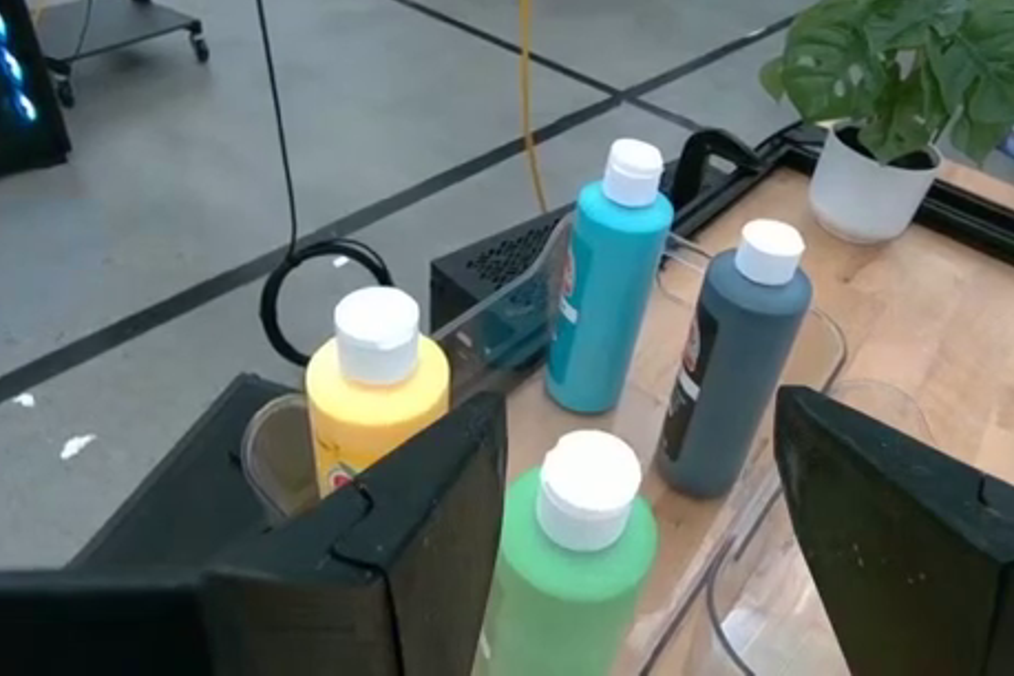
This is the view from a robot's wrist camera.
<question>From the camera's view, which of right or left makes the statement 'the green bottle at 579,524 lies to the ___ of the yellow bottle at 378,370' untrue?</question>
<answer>left</answer>
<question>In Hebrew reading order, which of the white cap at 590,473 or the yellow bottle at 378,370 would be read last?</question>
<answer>the yellow bottle</answer>
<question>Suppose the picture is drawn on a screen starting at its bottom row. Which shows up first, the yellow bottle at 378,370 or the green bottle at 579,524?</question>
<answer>the green bottle</answer>
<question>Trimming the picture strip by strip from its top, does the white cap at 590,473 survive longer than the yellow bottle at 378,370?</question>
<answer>yes</answer>
